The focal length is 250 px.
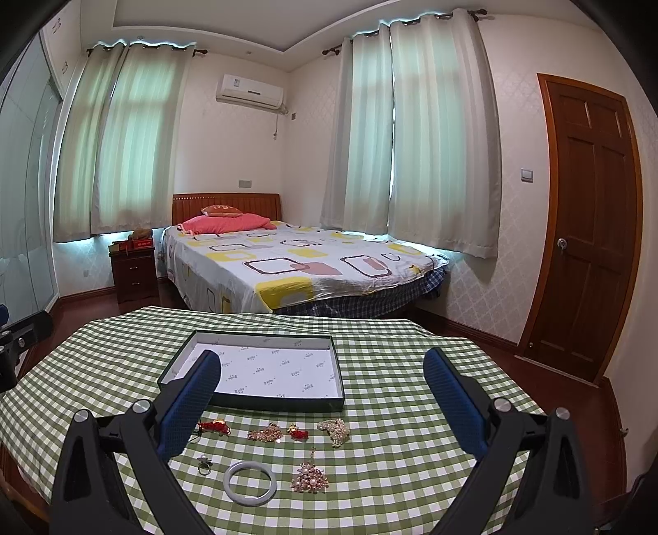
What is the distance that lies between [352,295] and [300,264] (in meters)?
0.260

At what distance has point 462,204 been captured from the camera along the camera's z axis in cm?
147.7

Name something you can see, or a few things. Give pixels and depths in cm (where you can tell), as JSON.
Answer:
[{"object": "ring", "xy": [205, 464]}, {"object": "white jade bangle", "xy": [250, 482]}, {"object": "wooden door", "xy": [593, 230]}, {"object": "shallow dark green box", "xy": [254, 401], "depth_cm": 36.4}, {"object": "red knot charm", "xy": [213, 427], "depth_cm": 31.3}]

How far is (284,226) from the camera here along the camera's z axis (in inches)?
105.86

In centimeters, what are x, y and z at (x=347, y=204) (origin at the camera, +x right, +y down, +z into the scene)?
(24.5, -69.9, 216.7)

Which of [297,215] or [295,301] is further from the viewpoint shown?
[297,215]

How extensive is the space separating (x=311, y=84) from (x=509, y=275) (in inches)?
116.00

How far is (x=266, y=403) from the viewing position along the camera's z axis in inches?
14.44

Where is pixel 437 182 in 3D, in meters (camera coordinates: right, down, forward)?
(0.831, -0.714, 1.539)

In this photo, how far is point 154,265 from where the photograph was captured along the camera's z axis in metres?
1.954

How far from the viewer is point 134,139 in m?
1.676

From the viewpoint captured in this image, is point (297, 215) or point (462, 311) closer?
point (462, 311)

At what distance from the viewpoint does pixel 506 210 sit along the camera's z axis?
1.290m

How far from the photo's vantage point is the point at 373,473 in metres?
0.264

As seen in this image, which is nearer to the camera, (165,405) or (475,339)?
(165,405)

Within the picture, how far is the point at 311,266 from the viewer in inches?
42.21

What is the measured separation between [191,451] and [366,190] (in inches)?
83.78

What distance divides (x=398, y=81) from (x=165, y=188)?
238.8 centimetres
